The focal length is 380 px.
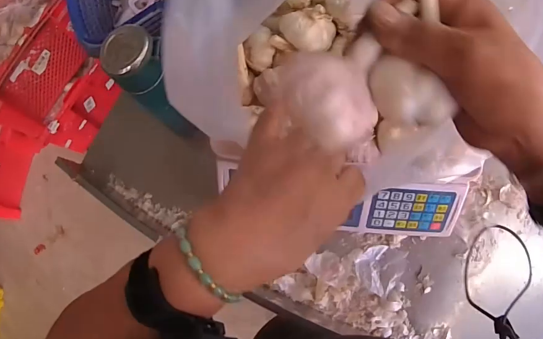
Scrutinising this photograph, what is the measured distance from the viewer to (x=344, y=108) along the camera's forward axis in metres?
0.18

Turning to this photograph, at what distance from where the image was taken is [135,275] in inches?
9.79

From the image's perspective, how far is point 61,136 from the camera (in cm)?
107.1

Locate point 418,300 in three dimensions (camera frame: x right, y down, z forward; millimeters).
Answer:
(213, 207, 523)

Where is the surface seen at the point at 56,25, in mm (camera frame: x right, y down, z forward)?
(-590, -348, 847)

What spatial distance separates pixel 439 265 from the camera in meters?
0.52

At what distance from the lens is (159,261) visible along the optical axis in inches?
9.55

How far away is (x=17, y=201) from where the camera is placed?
57.97 inches

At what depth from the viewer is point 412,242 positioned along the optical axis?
1.767 feet

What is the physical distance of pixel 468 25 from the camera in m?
0.16

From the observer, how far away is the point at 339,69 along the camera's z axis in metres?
0.18
